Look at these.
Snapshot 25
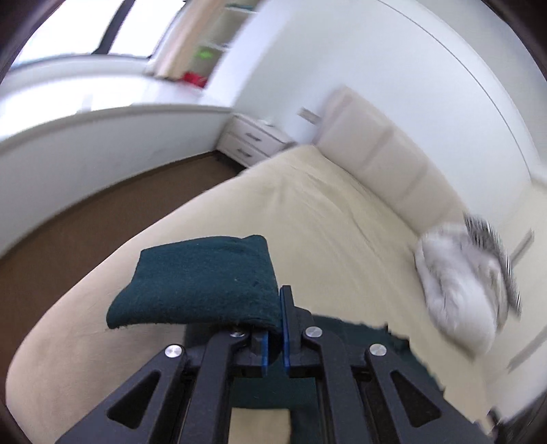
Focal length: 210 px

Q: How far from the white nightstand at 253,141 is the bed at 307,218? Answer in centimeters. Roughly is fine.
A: 123 cm
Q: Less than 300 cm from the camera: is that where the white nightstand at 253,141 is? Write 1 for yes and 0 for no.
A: 1
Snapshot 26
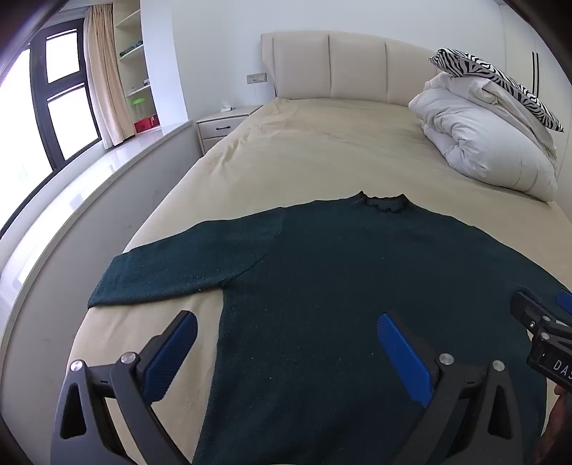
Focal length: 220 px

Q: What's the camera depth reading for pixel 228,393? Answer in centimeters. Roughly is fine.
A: 17 cm
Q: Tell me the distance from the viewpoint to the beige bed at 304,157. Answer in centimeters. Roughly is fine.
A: 54 cm
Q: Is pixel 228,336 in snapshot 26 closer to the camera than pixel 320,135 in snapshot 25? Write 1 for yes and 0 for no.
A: 1
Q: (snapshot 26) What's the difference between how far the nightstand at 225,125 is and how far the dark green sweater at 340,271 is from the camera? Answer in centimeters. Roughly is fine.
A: 121 cm
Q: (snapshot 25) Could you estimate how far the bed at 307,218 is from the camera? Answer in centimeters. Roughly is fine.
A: 51 cm
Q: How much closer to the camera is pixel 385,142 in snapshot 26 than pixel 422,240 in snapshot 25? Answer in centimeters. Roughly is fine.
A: 19 cm
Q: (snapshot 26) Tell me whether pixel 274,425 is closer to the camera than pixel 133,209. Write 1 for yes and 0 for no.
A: 1
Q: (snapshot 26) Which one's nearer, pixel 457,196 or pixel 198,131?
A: Pixel 457,196
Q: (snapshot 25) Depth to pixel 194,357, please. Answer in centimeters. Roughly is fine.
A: 6 cm
